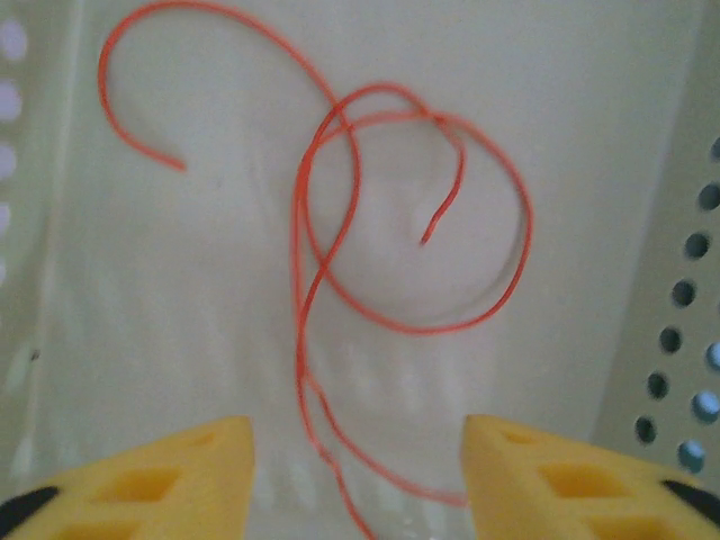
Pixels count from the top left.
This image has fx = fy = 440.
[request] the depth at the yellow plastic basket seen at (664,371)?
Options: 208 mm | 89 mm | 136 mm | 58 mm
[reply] 136 mm
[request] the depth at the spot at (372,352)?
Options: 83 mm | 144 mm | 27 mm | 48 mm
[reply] 144 mm
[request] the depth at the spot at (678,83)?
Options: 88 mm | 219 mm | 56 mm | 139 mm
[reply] 139 mm
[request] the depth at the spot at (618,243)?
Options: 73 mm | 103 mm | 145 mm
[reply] 145 mm
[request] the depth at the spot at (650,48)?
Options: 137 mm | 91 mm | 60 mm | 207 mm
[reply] 137 mm
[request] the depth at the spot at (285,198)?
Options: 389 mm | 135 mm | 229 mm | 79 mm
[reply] 135 mm
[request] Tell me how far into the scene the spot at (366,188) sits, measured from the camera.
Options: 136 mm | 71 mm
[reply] 136 mm
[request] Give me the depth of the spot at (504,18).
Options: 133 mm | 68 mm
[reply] 133 mm
